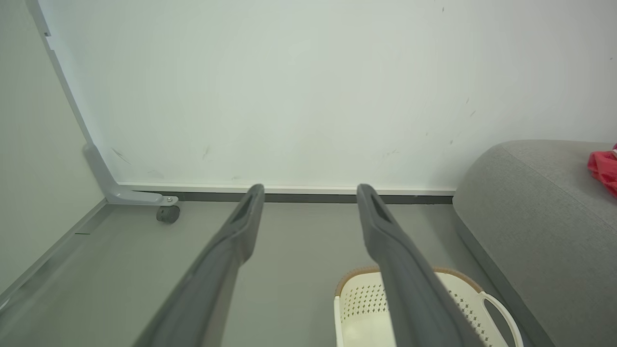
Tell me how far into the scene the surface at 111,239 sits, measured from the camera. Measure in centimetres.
64.2 cm

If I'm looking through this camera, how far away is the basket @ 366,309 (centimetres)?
51.6 cm

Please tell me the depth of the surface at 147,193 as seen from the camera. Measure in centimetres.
68.8 cm

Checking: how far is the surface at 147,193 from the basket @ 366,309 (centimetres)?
69.6 cm

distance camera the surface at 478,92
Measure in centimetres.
63.2 cm

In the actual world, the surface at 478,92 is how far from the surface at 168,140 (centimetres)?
89.4 cm

